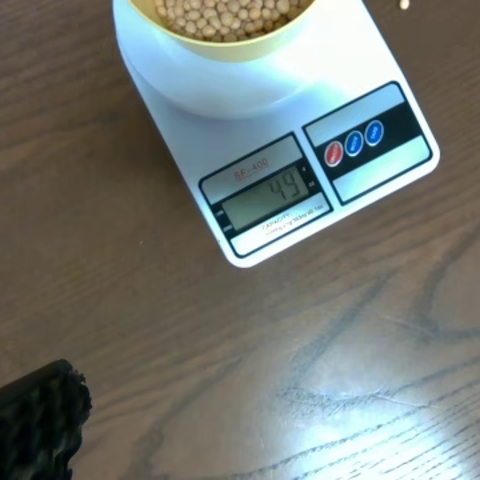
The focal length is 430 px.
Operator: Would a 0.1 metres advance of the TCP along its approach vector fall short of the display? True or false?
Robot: True.
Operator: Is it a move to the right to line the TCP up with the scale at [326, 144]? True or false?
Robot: True.
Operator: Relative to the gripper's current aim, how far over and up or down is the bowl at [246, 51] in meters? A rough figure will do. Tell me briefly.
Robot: I'd say 0.03 metres left and 0.06 metres up.
